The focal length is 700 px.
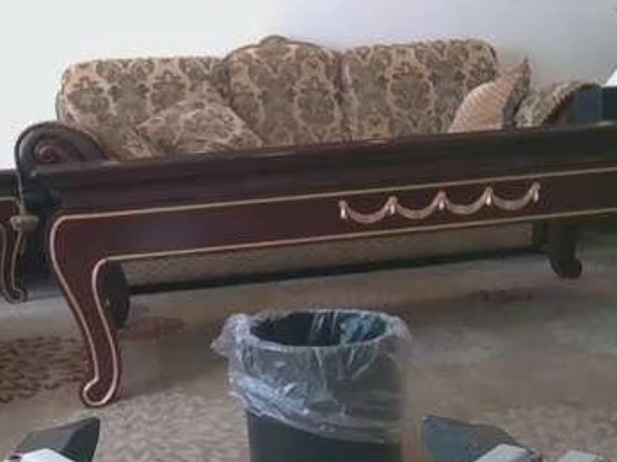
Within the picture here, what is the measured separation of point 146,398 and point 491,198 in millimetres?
869

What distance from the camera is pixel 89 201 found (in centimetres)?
138.2

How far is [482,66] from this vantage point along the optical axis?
343.7 centimetres

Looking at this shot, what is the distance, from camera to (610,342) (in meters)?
1.715

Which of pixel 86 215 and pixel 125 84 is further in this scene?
pixel 125 84

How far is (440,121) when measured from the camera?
129.82 inches

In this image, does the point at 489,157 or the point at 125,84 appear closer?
the point at 489,157

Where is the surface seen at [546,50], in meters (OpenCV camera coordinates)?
(1.223, -0.932, 3.860)

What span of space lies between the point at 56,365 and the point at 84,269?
478 mm

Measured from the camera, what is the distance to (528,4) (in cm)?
381.3

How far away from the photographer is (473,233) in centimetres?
281.5

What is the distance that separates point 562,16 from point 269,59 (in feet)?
5.355

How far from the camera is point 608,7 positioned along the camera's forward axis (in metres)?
3.917

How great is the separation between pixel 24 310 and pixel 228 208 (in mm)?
1354

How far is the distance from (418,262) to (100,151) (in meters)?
1.289

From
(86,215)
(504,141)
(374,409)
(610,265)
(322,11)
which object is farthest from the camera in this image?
(322,11)

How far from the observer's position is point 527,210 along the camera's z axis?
5.231ft

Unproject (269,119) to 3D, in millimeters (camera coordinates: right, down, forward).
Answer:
(-184, -501, 3221)

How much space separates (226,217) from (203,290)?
1.201 meters

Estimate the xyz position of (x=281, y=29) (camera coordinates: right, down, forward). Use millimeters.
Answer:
(-140, -992, 3530)

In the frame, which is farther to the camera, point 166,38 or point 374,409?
point 166,38

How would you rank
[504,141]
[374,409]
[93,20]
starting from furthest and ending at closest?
1. [93,20]
2. [504,141]
3. [374,409]

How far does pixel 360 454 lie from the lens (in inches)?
33.66
